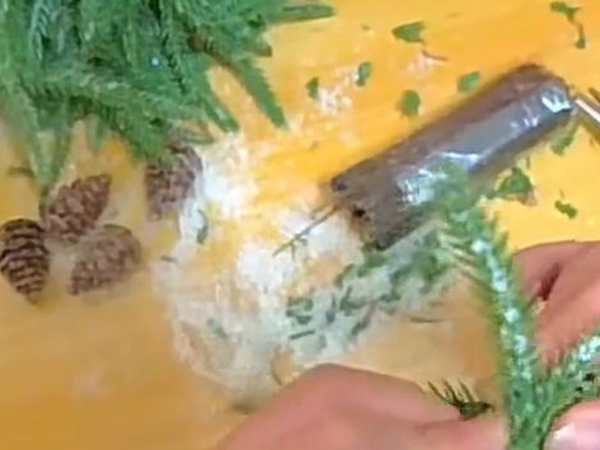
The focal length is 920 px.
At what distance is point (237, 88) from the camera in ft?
1.458

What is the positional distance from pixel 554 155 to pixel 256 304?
5.96 inches

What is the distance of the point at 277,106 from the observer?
0.438 meters

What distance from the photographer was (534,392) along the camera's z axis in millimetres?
189

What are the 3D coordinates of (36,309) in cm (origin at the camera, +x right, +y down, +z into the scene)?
(-11.7, 3.8, 41.3)

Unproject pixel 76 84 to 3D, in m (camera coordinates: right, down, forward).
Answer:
(-0.093, -0.058, 0.391)

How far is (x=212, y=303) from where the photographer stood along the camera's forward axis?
1.334 feet

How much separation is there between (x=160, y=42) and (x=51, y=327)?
0.135m

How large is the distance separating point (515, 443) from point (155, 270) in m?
0.254

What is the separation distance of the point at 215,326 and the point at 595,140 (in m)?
0.192

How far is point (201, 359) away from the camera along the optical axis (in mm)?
400

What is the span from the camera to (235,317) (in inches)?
15.88

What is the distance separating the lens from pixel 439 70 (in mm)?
441

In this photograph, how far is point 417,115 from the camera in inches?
17.12

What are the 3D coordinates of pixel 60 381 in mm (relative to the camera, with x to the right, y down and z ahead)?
(-104, 69, 405)

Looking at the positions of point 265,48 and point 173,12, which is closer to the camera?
point 173,12

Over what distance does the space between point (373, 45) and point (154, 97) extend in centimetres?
11.0

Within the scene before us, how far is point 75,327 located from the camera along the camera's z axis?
0.411 meters

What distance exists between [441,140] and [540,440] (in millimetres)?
224
